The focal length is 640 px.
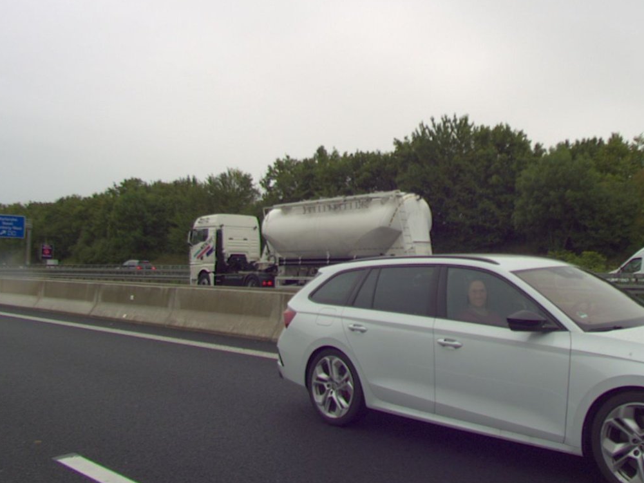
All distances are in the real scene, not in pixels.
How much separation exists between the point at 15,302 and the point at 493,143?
44.3 meters

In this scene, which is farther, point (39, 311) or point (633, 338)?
point (39, 311)

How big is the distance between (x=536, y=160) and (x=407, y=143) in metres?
15.1

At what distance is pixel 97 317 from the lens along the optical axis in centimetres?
1580

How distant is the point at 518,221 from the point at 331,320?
43.5 meters

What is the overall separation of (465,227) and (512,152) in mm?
36307

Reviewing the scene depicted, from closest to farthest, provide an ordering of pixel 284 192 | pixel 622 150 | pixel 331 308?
pixel 331 308 < pixel 622 150 < pixel 284 192

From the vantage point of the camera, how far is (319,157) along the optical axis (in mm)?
71078

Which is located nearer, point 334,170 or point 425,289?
point 425,289

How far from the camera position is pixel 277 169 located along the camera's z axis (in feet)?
258

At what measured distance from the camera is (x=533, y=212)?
1760 inches

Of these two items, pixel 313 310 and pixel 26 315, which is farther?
pixel 26 315

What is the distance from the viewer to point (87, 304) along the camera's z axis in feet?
54.5

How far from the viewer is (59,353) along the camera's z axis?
422 inches

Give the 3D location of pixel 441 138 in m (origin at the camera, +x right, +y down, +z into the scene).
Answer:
(10.79, -8.97, 56.82)

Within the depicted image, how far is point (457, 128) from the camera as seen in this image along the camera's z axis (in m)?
56.9

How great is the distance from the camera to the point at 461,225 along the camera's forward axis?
20.0 meters

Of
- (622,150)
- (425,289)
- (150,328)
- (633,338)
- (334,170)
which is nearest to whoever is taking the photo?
(633,338)

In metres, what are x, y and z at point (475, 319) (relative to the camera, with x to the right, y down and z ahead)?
(1.17, 0.57, 4.76)

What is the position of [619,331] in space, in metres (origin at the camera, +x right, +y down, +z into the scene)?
(2.29, 0.67, 4.71)

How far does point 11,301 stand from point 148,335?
979 centimetres

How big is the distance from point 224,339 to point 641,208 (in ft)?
134

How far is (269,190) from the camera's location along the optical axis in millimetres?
78099
